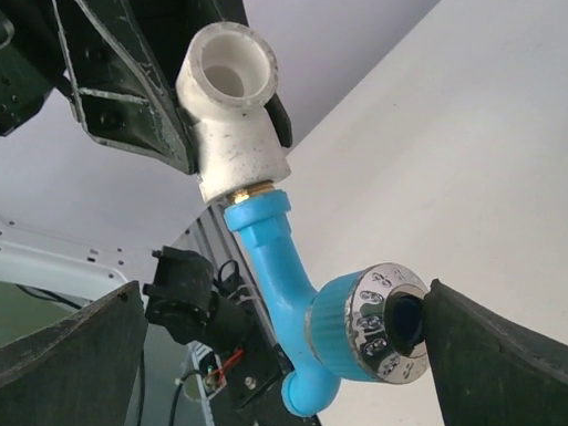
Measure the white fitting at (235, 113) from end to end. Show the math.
Actual span ≈ 6.1 cm
Opposite edges: (214, 23), (252, 183)
Apparent span = √((252 - 214)² + (183 - 23)²) = 164 px
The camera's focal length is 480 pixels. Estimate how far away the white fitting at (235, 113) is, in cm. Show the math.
Depth = focal length × actual span / apparent span = 480 × 6.1 / 164 = 17.9 cm
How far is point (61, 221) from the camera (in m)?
0.78
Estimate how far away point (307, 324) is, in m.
0.15
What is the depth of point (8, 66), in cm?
29.2
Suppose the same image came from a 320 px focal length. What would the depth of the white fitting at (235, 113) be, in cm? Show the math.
Depth = focal length × actual span / apparent span = 320 × 6.1 / 164 = 11.9 cm
